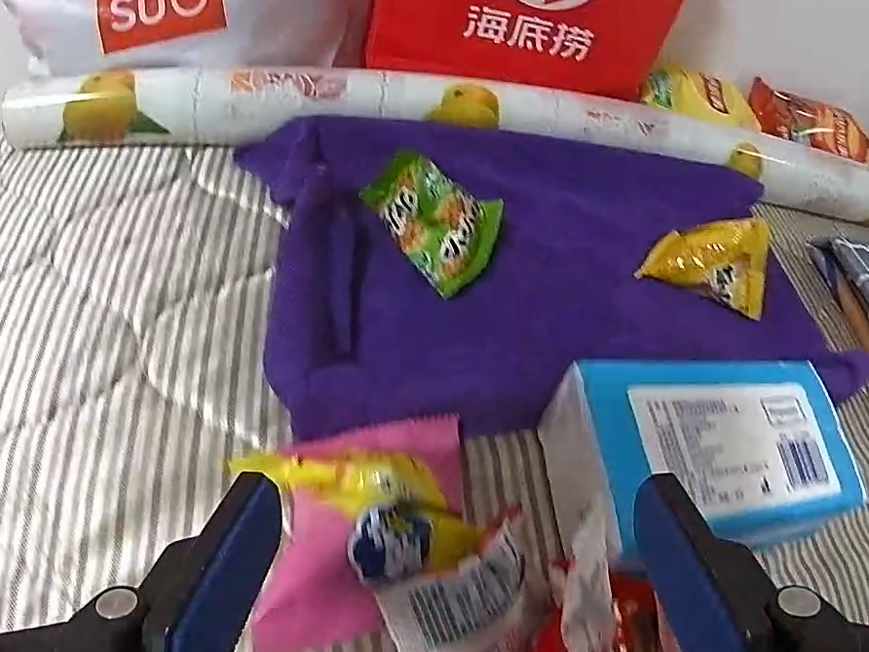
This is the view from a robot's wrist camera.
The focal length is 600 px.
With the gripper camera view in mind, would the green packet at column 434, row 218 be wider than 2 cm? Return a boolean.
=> True
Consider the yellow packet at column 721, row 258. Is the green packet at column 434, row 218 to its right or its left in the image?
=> left
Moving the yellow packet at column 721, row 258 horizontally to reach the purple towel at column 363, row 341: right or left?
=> left
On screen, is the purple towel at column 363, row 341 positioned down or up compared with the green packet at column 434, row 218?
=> down
